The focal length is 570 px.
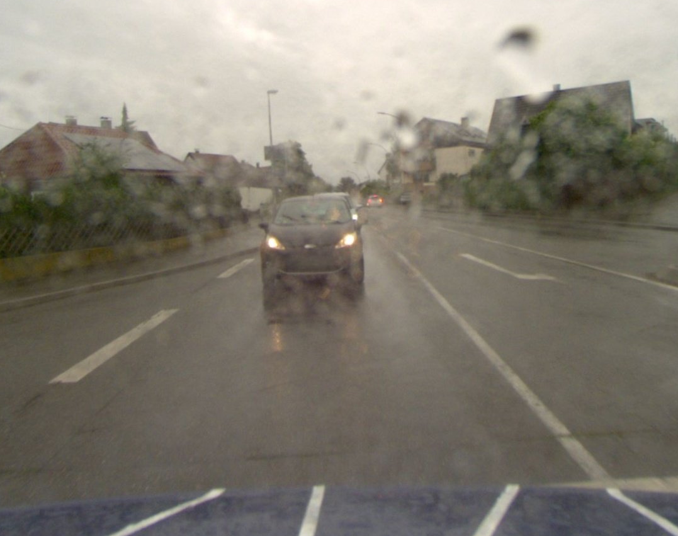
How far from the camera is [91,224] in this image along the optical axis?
12.9m

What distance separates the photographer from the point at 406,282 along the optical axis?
10.0 meters

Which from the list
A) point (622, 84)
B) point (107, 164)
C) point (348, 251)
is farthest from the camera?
point (622, 84)

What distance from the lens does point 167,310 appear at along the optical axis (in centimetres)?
850

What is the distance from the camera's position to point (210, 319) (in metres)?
7.69

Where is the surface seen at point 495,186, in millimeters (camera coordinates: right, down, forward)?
(9284, -5001, 34253)

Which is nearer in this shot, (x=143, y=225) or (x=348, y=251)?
(x=348, y=251)

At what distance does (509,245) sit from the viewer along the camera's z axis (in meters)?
15.6

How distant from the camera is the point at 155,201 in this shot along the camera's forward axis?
1507 cm

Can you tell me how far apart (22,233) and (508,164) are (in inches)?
1033

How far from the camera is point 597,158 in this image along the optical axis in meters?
26.2

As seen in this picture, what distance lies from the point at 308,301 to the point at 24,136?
70.3ft

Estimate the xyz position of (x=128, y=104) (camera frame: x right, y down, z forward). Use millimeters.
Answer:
(-19288, -14906, 50268)

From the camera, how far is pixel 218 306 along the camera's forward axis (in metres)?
8.60

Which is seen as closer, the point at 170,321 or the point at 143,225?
the point at 170,321

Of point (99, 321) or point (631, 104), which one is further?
point (631, 104)

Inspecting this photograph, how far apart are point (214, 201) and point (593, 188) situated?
18.1 metres

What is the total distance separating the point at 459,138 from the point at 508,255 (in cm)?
6266

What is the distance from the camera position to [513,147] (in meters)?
31.7

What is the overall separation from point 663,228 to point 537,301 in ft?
39.1

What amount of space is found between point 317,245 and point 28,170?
19.5m

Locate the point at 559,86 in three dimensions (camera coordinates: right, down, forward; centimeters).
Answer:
(1779, -1478, 4560)

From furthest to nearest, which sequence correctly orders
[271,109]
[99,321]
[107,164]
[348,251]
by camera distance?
1. [271,109]
2. [107,164]
3. [348,251]
4. [99,321]
